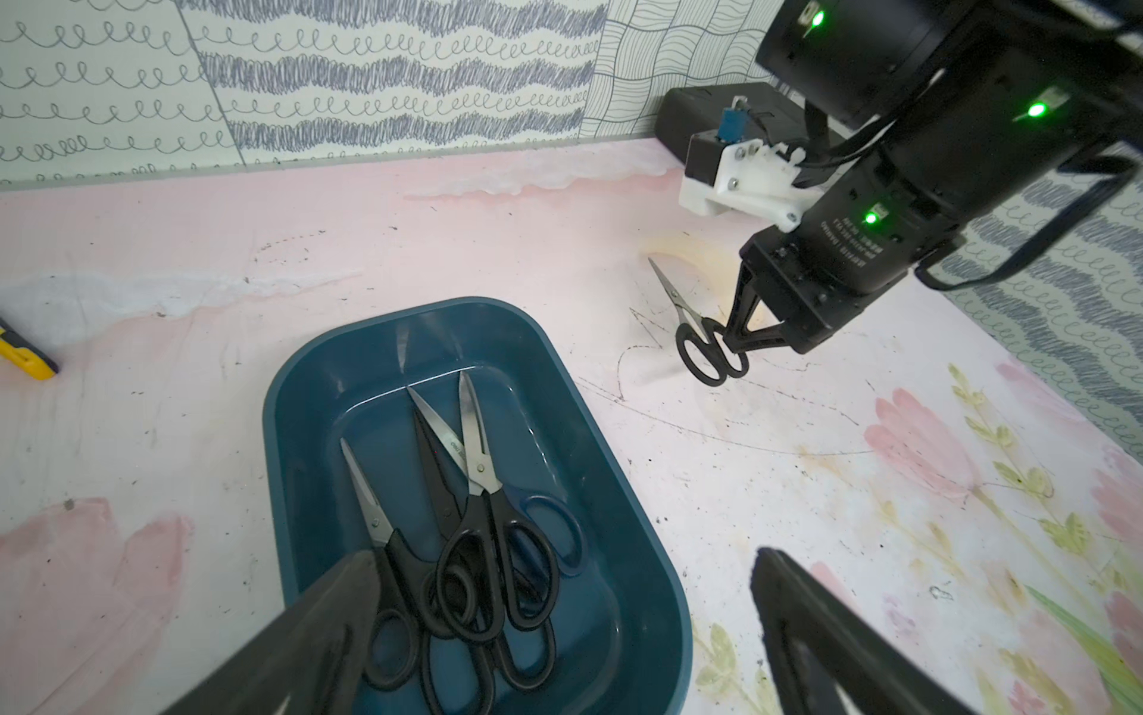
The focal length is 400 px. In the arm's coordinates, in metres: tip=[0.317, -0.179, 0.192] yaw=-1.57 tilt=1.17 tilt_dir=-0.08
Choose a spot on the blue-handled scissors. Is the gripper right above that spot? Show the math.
Blue-handled scissors: at (521, 497)
Going straight down, the gripper lands at: (513, 649)
Offset right in the picture: about -0.001 m
Offset up in the picture: about 0.077 m
Picture right, in the arm's axes = (cos(yaw), sin(yaw)) = (cos(-1.57), sin(-1.57)) = (0.001, -1.000)
Picture up, in the arm's axes = (-sin(yaw), cos(yaw)) = (1.000, 0.001)
Move = offset right * picture right + offset up * picture up = -0.001 * (0.001, -1.000) + 0.077 * (1.000, 0.001) = (0.077, 0.001) m
Goal = tip + move = (0.317, -0.179) + (0.077, 0.001) = (0.394, -0.178) m
Distance to move = sqrt(0.077^2 + 0.001^2) = 0.077 m
Lined up (within 0.02 m)? 0.077 >= 0.02, so no
